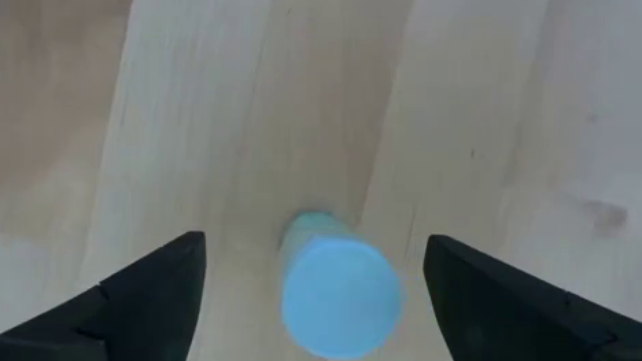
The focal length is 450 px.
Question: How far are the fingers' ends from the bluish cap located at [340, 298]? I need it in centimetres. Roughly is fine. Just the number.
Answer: 2

